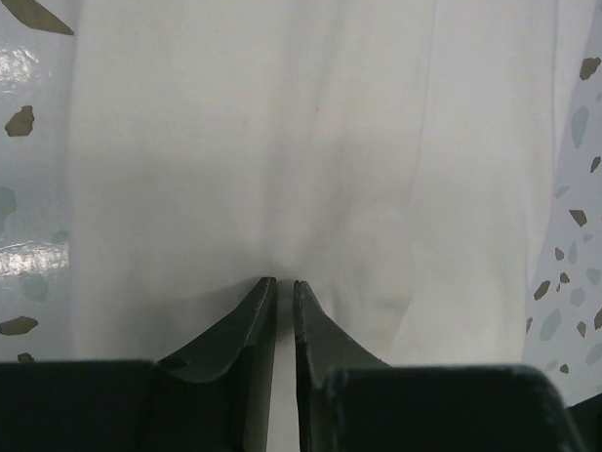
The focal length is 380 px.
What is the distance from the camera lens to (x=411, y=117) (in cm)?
16.0

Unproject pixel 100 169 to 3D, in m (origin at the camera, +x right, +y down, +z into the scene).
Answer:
(-0.065, -0.018, 0.122)

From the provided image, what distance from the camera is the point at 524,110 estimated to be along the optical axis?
18.3cm

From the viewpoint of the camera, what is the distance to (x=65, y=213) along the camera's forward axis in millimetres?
121

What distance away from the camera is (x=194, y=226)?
0.448 feet

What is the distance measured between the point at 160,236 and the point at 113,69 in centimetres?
5.5

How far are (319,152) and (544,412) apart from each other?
12.6cm

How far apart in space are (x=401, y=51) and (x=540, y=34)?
0.261ft

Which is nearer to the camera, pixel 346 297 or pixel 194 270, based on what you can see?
pixel 194 270

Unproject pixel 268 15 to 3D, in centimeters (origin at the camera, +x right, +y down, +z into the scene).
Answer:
(-1.1, -7.3, 13.1)

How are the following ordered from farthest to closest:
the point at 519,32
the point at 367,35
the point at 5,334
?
the point at 519,32, the point at 367,35, the point at 5,334

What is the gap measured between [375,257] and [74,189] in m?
0.117

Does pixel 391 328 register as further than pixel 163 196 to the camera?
Yes

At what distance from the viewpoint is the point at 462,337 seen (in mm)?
194

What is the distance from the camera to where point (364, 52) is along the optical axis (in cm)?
14.7

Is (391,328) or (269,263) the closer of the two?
(269,263)

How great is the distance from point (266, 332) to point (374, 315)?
67 millimetres

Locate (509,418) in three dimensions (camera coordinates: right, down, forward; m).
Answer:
(0.017, 0.016, 0.031)

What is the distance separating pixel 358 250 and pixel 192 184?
0.241 feet

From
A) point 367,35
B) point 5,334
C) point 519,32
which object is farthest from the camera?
point 519,32

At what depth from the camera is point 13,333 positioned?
4.83 inches

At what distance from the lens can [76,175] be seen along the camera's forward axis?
0.120 metres

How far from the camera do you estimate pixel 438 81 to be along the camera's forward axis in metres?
0.162
